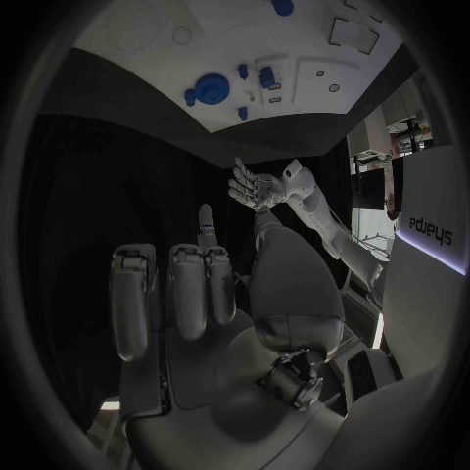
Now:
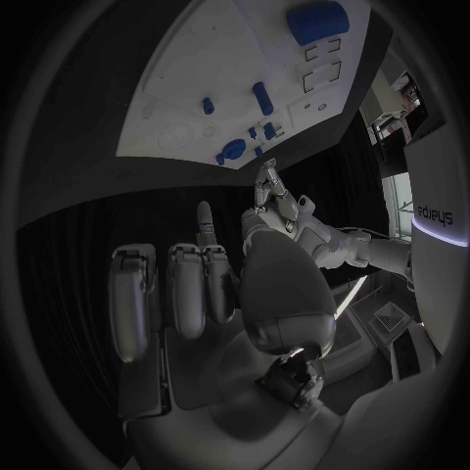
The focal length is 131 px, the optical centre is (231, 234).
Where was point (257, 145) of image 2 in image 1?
[243, 102]
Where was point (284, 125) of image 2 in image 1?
[284, 87]
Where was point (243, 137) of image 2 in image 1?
[228, 76]
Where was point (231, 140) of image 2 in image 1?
[211, 72]
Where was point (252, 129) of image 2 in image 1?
[243, 67]
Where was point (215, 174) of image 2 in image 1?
[181, 128]
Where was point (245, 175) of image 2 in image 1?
[218, 148]
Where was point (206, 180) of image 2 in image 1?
[168, 133]
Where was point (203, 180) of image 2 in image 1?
[164, 131]
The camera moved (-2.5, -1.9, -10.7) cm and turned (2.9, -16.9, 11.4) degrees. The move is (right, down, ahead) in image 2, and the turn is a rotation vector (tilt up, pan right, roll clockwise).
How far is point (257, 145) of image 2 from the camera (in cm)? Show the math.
Match in image 1: (243, 102)
Lens distortion: too large to triangulate
Estimated depth ≈ 33.5 cm
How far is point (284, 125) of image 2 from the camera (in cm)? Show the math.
Match in image 1: (284, 87)
Lens distortion: too large to triangulate
Estimated depth ≈ 26.0 cm
